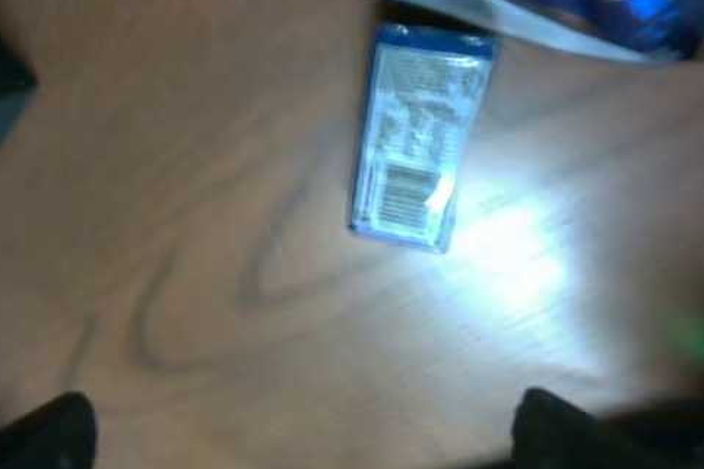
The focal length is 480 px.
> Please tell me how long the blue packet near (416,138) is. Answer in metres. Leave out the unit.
0.075
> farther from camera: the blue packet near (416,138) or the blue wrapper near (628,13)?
blue packet
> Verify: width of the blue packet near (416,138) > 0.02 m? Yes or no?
Yes.
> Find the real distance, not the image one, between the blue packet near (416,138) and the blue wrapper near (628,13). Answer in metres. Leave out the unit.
0.065
